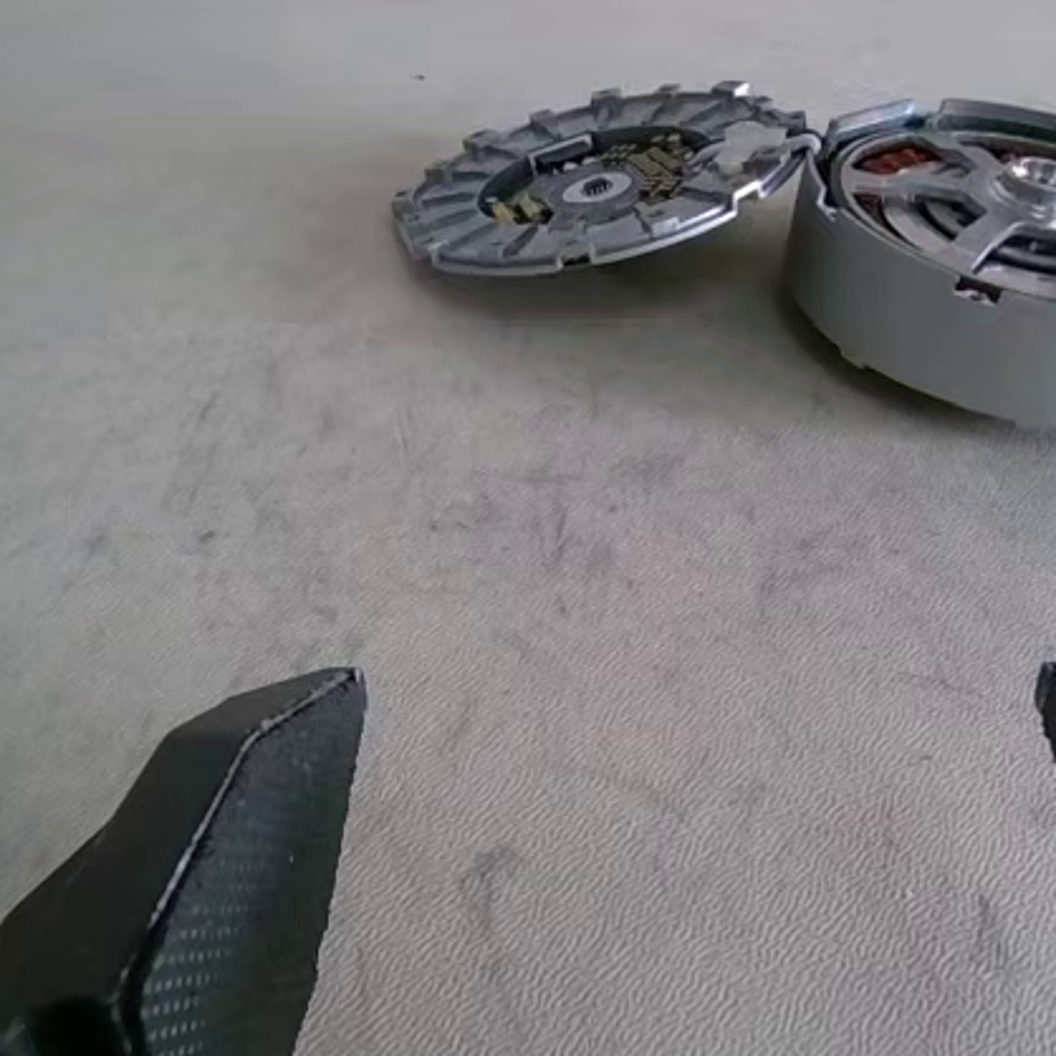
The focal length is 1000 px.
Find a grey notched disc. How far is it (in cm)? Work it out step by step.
Location: (617, 178)
Edge pixels: (406, 244), (797, 114)
Span in pixels = √((797 − 406)² + (244 − 114)²) = 412 px
Actual span ≈ 9.4 cm
Distance from the camera = focal length × actual span / span in pixels = 1000 × 9.4 / 412 = 22.8 cm
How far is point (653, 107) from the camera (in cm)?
24.3
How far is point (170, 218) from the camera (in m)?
0.226
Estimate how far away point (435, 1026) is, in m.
0.107
